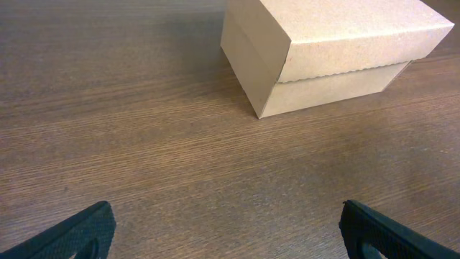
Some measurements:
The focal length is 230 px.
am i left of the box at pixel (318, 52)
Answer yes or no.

Yes

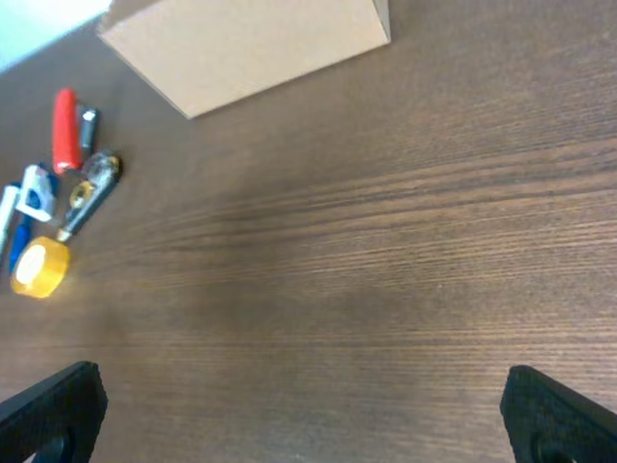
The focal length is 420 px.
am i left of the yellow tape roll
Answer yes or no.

No

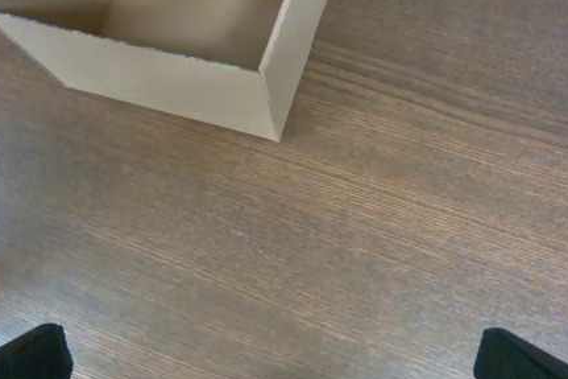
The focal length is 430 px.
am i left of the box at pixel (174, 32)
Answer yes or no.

No

